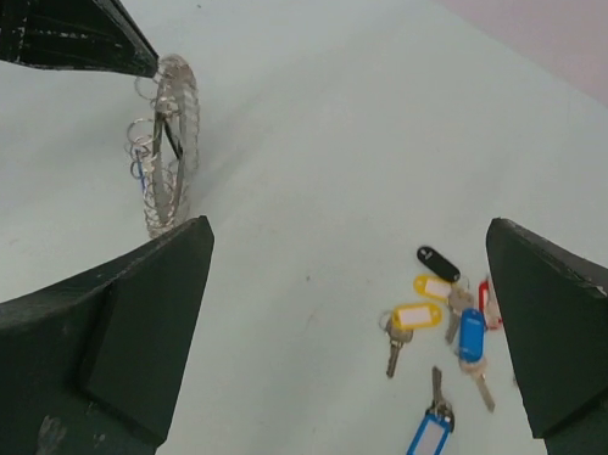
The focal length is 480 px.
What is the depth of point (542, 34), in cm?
63.2
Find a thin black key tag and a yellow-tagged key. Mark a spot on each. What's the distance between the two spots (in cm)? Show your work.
Thin black key tag: at (429, 257), depth ≈ 46.9 cm
Yellow-tagged key: at (413, 316), depth ≈ 43.4 cm
Offset in the image plane ≈ 5.2 cm
Depth offset = 46.9 − 43.4 = 3.5 cm
Total distance = √(offset in the image plane² + depth offset²) = √(5.2² + 3.5²) = 6.3 cm
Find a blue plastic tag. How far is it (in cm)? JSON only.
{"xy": [433, 433], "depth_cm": 38.0}
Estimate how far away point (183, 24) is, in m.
0.60
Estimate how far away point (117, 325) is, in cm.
9.0
